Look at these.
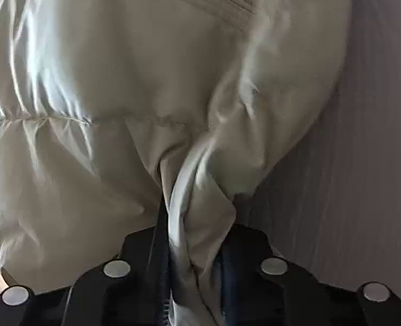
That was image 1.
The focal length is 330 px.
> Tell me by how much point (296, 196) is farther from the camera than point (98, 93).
3 cm
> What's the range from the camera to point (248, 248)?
9 cm
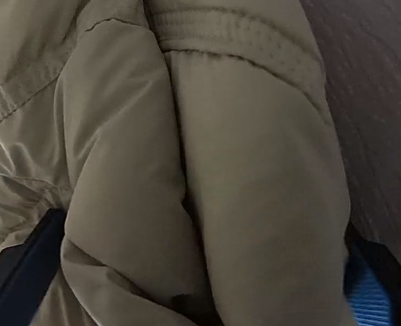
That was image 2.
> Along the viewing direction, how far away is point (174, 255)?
9 cm
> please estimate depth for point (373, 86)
9 cm
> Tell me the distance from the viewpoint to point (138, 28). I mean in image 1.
11 cm
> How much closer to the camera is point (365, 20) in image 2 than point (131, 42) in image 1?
2 cm
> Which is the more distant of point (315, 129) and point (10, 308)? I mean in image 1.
point (315, 129)
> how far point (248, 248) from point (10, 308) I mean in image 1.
7 cm
